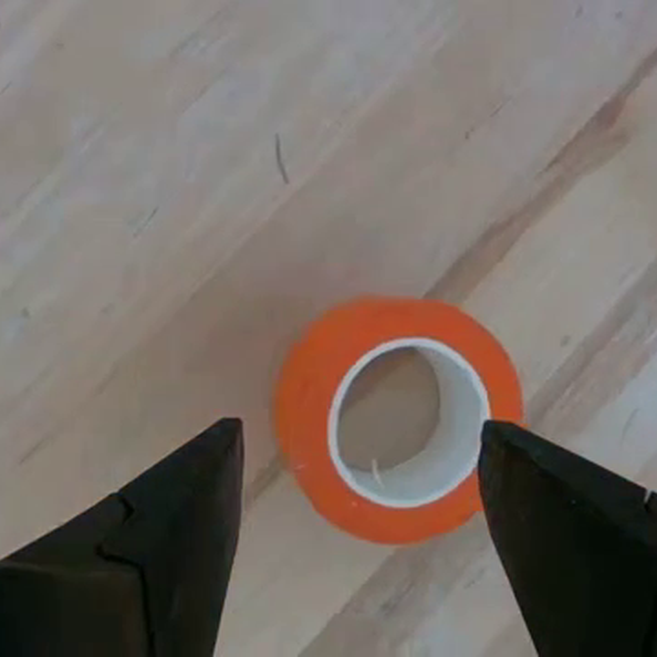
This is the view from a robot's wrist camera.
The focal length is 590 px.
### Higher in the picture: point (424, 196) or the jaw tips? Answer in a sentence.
Point (424, 196) is higher in the picture.

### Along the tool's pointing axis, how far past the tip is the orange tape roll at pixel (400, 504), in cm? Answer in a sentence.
Along where the gripper points, the separation between its tips and the orange tape roll is 3.0 cm.

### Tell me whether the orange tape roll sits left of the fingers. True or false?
false

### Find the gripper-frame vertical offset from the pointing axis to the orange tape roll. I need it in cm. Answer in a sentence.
From the hand camera's perspective, the orange tape roll is offset from the gripper centerline by 3.7 cm down.

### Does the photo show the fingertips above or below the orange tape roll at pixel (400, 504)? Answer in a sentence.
The fingertips appear above the orange tape roll at pixel (400, 504) in the photo.

